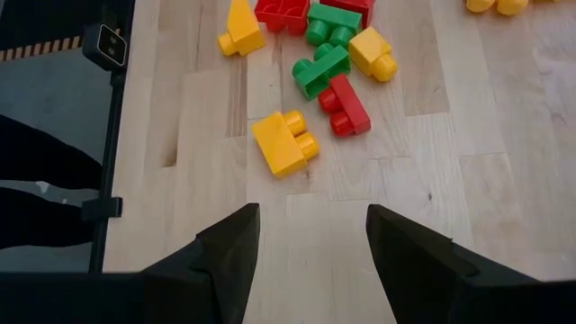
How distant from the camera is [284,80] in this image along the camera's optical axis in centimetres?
36.7

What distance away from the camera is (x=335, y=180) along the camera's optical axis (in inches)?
12.77

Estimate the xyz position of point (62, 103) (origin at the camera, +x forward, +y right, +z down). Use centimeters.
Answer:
(150.0, -118.4, -31.9)

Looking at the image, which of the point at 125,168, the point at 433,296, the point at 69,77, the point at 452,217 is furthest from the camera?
the point at 69,77

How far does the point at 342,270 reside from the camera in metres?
0.30

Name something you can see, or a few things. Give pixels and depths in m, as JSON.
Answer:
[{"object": "yellow brick", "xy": [285, 142], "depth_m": 0.315}]

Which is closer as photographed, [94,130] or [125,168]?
[125,168]

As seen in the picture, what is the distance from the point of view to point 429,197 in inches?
11.85

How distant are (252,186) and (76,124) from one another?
60.03 inches

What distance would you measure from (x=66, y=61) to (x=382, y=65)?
188.3 centimetres

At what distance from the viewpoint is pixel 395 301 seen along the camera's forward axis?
8.5 centimetres

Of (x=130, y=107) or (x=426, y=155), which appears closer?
(x=426, y=155)

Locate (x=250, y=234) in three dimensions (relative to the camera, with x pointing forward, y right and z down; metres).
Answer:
(0.086, -0.011, 0.021)

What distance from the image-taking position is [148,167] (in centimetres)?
37.4

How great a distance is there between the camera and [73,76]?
1540 millimetres

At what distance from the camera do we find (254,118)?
36.2cm

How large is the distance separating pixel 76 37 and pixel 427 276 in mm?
2106

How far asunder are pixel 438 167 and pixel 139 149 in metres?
0.37
